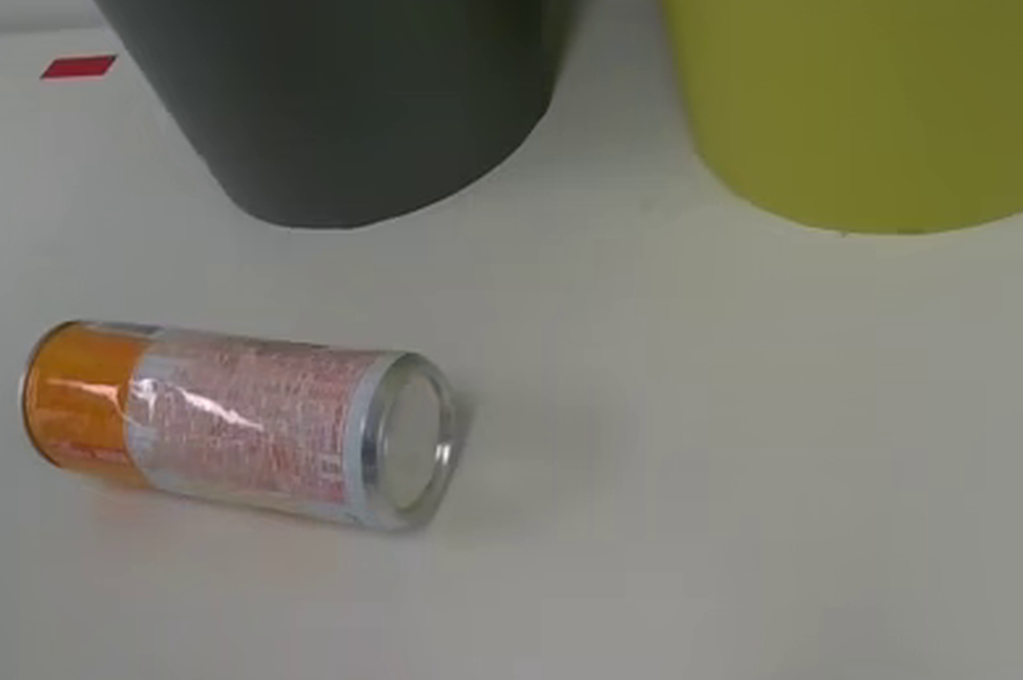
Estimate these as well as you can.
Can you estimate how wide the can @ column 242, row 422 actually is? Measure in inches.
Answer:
About 2.0 in.
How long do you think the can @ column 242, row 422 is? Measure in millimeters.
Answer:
About 140 mm.
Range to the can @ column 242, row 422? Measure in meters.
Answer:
About 0.294 m.
